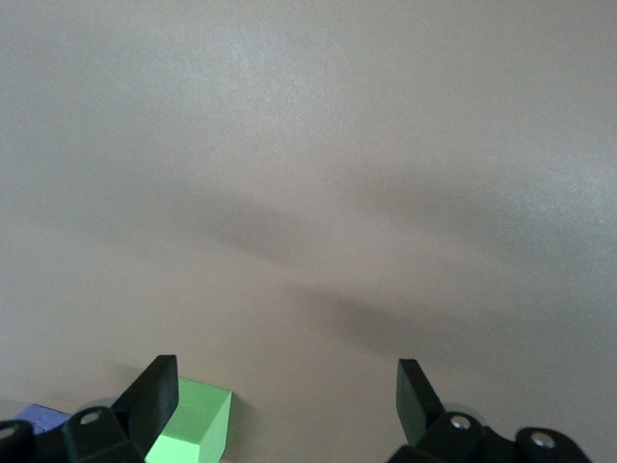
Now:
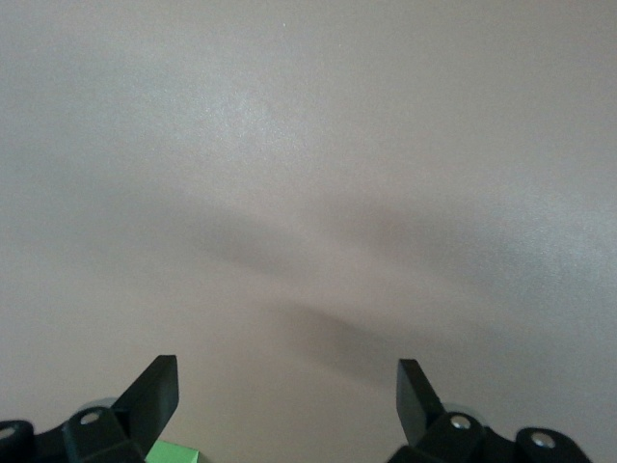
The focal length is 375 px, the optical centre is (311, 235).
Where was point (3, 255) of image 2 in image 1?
[36, 205]
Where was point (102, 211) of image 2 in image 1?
[127, 157]
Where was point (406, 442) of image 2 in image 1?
on the gripper
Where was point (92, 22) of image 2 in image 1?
out of view
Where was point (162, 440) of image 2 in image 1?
[197, 381]
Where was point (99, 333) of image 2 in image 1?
[131, 279]
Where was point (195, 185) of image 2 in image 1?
[216, 125]
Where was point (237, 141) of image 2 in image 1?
[257, 75]
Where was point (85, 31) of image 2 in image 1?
out of view
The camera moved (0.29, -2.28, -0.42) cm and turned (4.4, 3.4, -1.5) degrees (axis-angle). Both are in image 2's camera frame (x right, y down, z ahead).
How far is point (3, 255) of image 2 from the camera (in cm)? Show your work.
Match in image 1: (36, 205)
Lens distortion: small
Without the rotation = (36, 205) rotated by (-4.4, -3.4, 1.5) degrees = (2, 225)
Parallax in y = 225 - 255 = -30 px
Pixels from centre = 225 - 235 = -10 px
Depth = (focal length * move down - pixels from centre * move ahead) / parallax = (375 * (-2.28) - (-10) * (-0.42)) / (-30) = (-855 - 4.2) / (-30) = -859.2 / (-30) = 28.6 cm
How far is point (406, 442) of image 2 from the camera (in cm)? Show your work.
Match in image 1: it moves with the camera, so can't triangulate
Depth ≈ 27.5 cm
